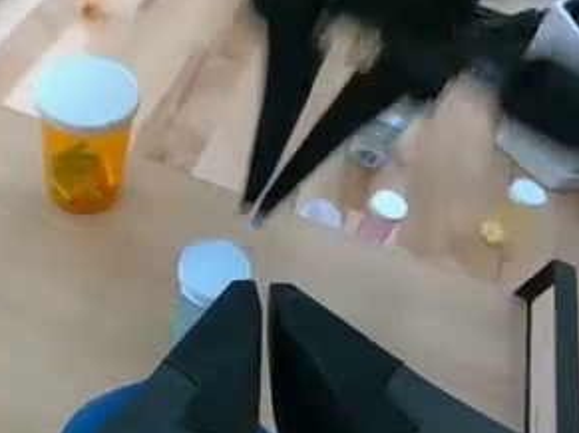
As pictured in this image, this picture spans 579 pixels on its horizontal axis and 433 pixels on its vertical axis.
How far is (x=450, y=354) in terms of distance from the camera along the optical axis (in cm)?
31.7

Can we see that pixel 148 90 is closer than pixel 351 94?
No

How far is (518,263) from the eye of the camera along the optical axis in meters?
0.561

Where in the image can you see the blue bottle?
(94, 420)

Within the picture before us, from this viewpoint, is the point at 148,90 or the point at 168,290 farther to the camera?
the point at 148,90

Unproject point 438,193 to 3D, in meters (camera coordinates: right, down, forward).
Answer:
(0.129, -0.021, 0.588)

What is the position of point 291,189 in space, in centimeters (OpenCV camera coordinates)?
(0.0, -1.0, 24.2)

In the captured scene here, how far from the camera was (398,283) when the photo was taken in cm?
33.4

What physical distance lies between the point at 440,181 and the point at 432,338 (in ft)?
0.984

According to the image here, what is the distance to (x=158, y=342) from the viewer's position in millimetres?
279

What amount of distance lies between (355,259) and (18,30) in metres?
0.424

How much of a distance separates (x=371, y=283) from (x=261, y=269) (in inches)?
2.19

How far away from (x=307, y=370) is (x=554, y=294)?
26.6cm

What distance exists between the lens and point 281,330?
8.9 centimetres

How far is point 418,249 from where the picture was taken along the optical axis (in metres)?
0.543

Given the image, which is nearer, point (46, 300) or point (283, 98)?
point (283, 98)

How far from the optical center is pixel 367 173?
0.579 meters

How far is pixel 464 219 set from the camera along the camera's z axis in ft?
1.894
